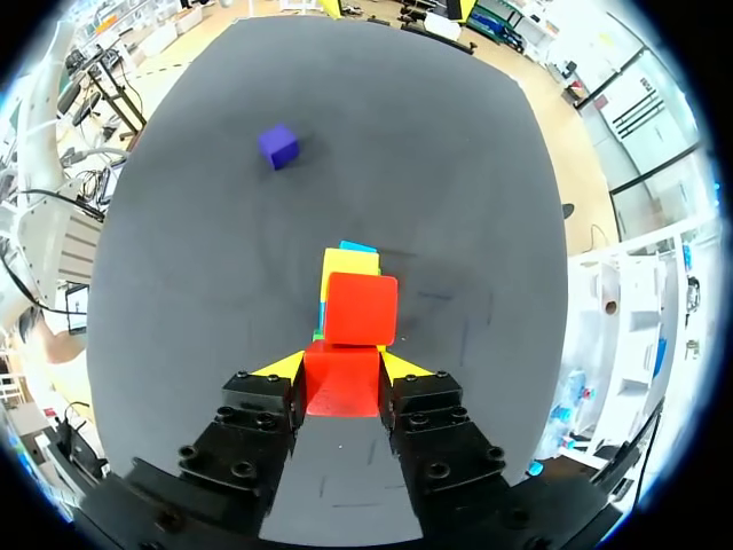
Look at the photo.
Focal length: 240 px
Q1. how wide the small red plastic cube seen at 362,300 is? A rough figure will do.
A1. ~29 mm.

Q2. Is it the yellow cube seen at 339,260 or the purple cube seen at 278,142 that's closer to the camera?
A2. The yellow cube.

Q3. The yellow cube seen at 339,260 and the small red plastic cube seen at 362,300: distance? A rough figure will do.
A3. ~39 mm.

